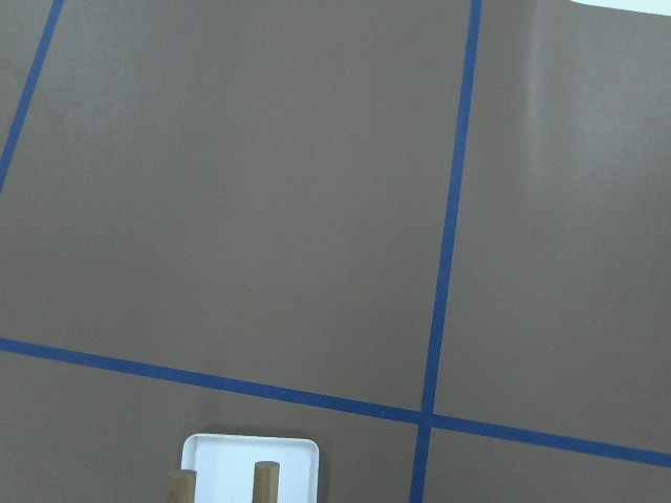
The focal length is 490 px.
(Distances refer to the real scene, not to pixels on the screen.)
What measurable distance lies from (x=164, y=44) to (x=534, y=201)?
14.54 inches

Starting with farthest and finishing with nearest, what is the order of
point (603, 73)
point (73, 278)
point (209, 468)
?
point (603, 73)
point (73, 278)
point (209, 468)

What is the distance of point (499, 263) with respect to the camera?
414 millimetres

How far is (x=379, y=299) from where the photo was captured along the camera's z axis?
0.409 m

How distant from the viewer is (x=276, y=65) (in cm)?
45.4

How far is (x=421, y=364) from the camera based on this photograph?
15.67 inches

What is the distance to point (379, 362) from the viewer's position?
0.399 meters

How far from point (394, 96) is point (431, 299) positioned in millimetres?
187

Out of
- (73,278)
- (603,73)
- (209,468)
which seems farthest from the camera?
(603,73)

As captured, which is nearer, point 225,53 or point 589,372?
point 589,372

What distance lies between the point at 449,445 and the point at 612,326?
0.167 metres

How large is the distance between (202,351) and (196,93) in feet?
0.767

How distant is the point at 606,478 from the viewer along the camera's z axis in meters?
0.379

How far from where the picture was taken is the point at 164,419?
392 millimetres

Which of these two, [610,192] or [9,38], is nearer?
[610,192]

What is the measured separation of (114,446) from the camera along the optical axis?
38.9cm

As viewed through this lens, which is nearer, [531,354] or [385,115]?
[531,354]

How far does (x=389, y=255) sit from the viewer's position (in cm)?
41.7

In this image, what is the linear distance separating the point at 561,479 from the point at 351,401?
6.82 inches

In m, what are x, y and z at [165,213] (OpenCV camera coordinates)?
(-0.150, -0.036, 0.427)

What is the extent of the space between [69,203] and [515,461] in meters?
0.432

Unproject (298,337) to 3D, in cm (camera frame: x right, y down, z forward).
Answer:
(-3.1, 6.9, 40.4)

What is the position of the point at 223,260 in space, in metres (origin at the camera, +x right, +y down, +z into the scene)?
(-0.096, 0.005, 0.418)
